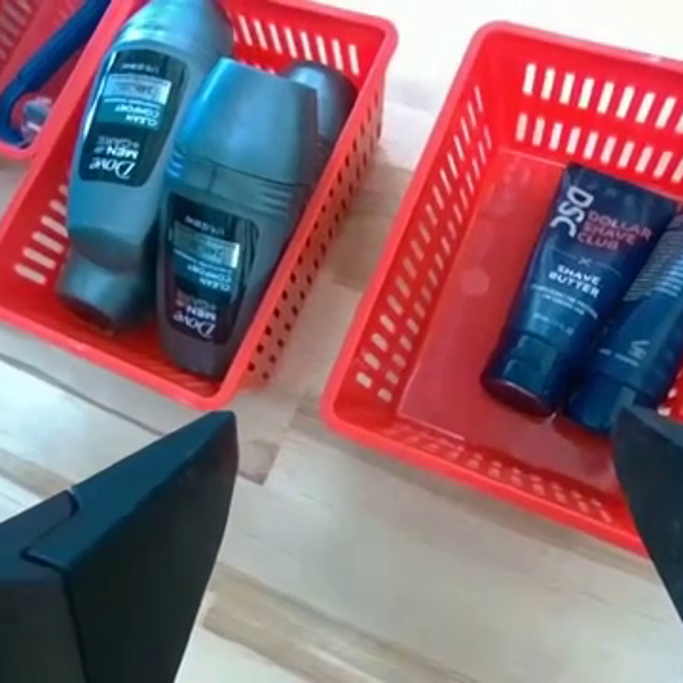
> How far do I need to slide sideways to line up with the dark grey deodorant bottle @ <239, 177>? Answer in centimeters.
Left 5.5cm.
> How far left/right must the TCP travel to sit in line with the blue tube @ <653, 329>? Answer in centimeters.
Right 7.9cm.
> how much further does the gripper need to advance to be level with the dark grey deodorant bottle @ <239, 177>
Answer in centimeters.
10.0cm.
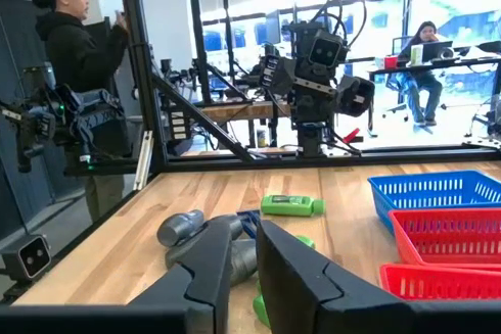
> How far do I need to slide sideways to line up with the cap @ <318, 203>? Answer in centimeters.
Right 14.4cm.
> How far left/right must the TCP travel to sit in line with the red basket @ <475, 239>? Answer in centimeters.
Right 28.5cm.
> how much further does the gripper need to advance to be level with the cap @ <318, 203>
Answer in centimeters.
38.3cm.
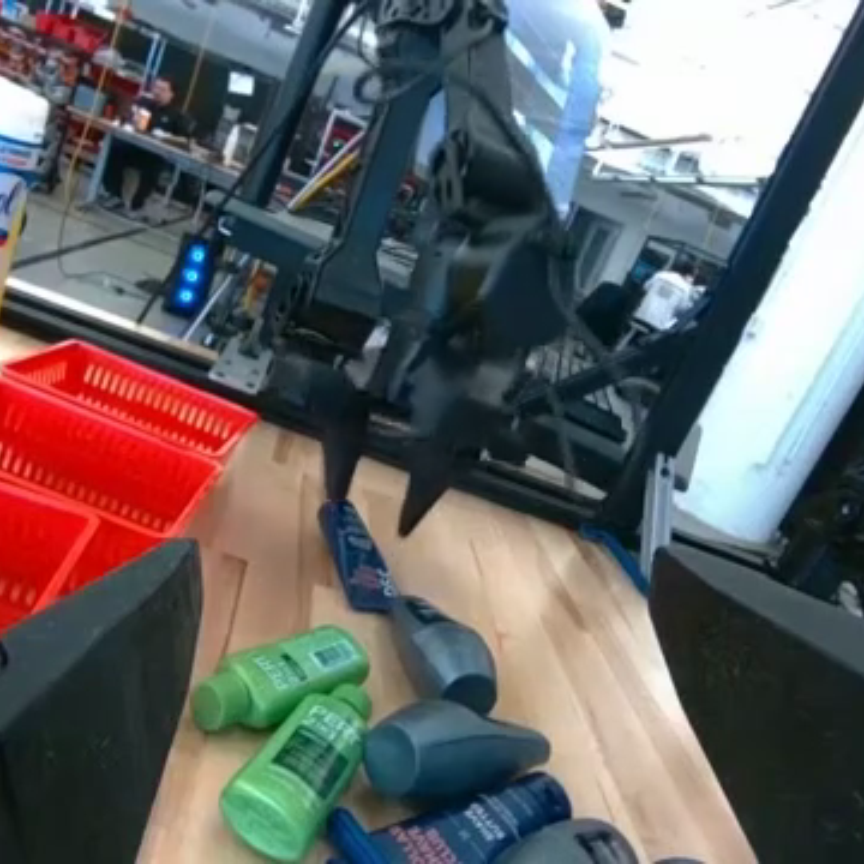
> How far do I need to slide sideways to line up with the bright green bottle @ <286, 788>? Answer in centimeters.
Left 3.6cm.
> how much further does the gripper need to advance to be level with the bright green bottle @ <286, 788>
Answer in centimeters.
11.8cm.
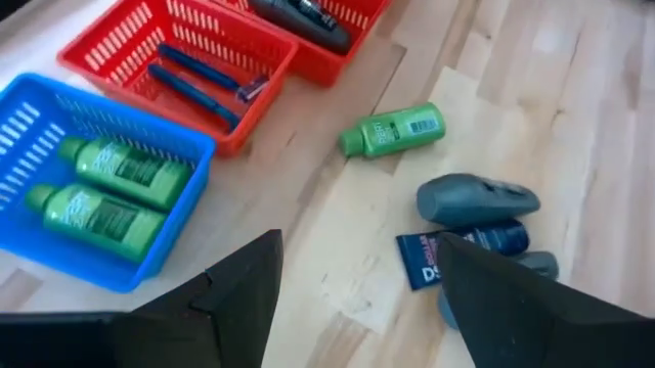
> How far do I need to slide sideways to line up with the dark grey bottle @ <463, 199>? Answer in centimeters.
Right 9.3cm.
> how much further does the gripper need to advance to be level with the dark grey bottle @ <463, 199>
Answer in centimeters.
14.2cm.
